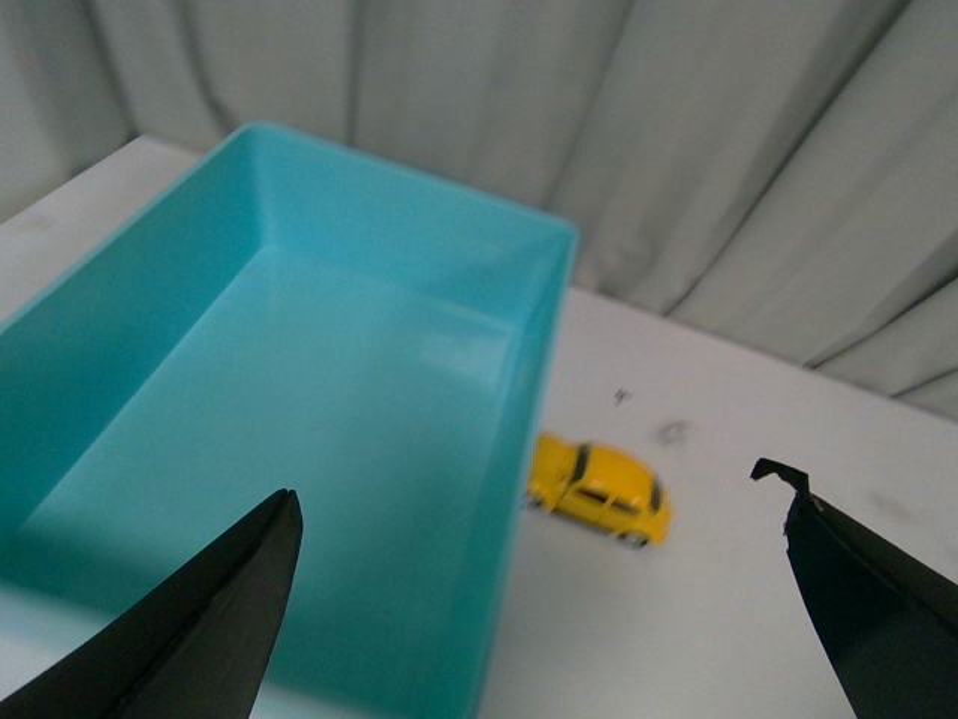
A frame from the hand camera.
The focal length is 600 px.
Left or right: which way must the jaws travel to line up with the teal box at (300,420)? Tell me briefly.
Answer:
Confirmed: left.
Would a 5.3 in advance of the TCP along its approach vector fall short of the teal box at (300,420)? Write 1 for yes and 0 for no.
Answer:
1
